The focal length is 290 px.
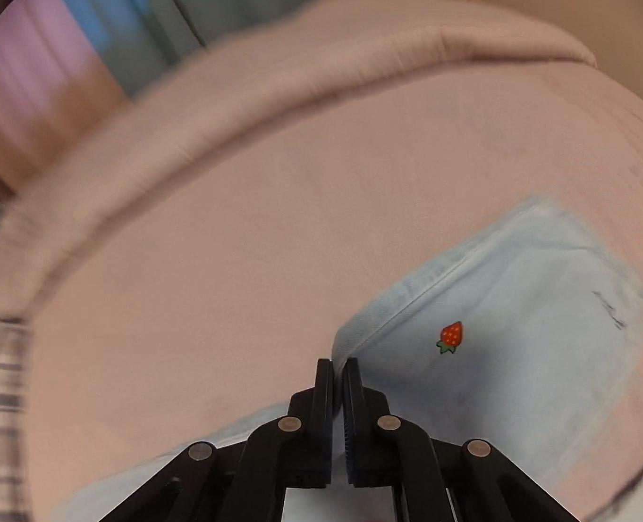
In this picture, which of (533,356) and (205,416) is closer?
(533,356)

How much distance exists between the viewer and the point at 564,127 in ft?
0.747

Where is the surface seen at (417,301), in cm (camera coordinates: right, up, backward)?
(5.2, -2.1, -15.3)

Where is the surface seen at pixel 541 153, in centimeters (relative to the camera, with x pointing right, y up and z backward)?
(21.5, 11.4, -21.9)

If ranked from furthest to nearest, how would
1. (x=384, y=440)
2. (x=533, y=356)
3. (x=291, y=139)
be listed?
1. (x=291, y=139)
2. (x=533, y=356)
3. (x=384, y=440)

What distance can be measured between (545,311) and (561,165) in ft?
0.544

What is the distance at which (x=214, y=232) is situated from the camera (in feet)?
1.039

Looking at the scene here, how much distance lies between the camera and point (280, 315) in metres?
0.225

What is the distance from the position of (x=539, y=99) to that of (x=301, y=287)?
0.385 meters

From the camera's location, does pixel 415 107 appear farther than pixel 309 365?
Yes

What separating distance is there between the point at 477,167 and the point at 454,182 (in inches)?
1.27

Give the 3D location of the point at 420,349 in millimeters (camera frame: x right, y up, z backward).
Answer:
(53, -47, -147)

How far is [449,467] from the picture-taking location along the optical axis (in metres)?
0.060

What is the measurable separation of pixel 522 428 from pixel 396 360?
89mm

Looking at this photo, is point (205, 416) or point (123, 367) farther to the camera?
point (123, 367)

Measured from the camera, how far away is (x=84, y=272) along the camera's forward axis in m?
0.406

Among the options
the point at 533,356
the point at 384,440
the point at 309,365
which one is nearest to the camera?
the point at 384,440

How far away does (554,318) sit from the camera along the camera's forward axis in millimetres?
141

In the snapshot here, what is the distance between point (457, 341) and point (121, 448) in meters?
0.323

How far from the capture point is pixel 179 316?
0.877 ft

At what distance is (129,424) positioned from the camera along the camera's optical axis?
0.709ft

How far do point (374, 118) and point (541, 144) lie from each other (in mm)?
198

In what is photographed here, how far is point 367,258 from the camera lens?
22.4 cm
